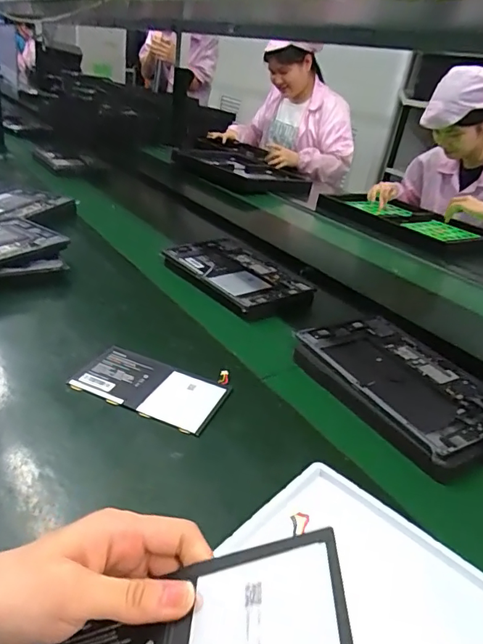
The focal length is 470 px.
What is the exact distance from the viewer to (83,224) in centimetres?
101.5

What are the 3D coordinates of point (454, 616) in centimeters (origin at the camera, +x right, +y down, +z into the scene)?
(15.7, 21.8, 35.0)

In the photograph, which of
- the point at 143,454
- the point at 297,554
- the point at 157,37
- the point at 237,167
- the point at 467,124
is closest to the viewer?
the point at 297,554

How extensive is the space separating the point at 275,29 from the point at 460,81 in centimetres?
53.1

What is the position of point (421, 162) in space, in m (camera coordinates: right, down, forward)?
(0.610, -0.544, 1.619)

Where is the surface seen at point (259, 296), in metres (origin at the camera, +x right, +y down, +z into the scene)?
(0.028, -0.042, 0.762)

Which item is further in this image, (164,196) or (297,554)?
(164,196)

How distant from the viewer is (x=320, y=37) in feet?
3.719

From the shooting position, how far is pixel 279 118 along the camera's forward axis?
2087 millimetres

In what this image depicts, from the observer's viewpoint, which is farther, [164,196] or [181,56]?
[181,56]

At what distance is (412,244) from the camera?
4.064 feet

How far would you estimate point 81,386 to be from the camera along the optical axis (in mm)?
535

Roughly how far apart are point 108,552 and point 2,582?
50 millimetres

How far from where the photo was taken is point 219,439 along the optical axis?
1.604ft

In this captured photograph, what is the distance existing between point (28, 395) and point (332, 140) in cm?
184.2

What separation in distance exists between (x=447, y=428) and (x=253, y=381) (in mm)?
226

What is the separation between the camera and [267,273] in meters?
0.843

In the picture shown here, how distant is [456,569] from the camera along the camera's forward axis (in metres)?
0.380

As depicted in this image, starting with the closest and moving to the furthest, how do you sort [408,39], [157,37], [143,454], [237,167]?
[143,454], [408,39], [237,167], [157,37]

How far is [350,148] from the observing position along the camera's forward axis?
1970 millimetres

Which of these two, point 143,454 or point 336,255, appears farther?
point 336,255

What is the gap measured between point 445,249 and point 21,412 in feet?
3.475

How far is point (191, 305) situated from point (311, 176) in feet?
4.629
